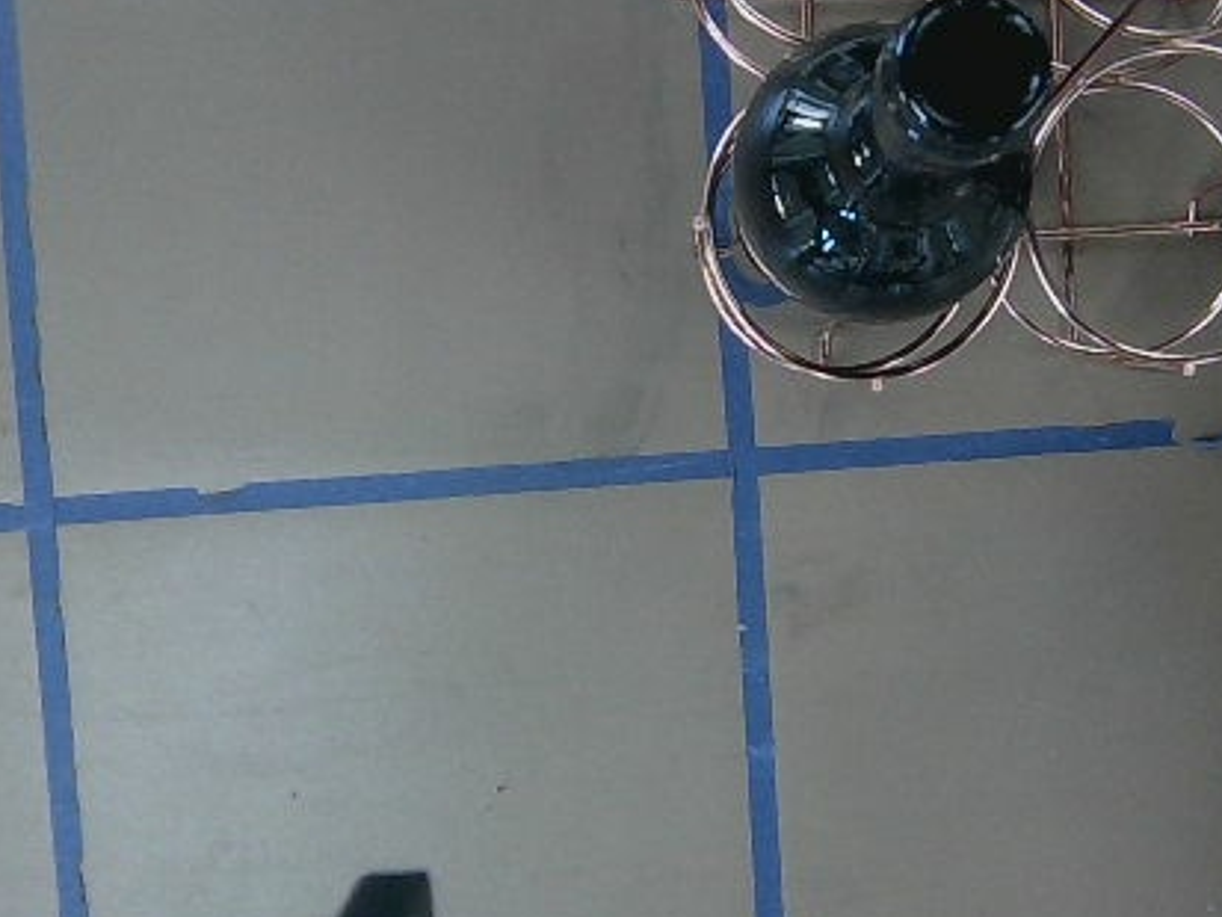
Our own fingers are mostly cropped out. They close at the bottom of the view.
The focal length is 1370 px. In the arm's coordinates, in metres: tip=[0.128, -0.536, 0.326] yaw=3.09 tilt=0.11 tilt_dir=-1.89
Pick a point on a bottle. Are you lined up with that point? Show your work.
Bottle: at (889, 140)
Going straight down, the gripper lands at: (752, 571)
Error right in the image ≈ 0.019 m
Error up in the image ≈ 0.106 m
Image right, in the arm's axes = (cos(yaw), sin(yaw)) = (cos(3.09), sin(3.09)) = (-0.999, 0.052)
Image up, in the arm's axes = (-sin(yaw), cos(yaw)) = (-0.052, -0.999)
Move = error right × image right + error up × image up = 0.019 × (-0.999, 0.052) + 0.106 × (-0.052, -0.999) = (-0.024, -0.105) m
New position = tip + move = (0.128, -0.536) + (-0.024, -0.105) = (0.104, -0.641) m
Distance to move = √((-0.024)² + (-0.105)²) = 0.108 m
Lined up (within 0.02 m)? 0.108 ≥ 0.02, so no
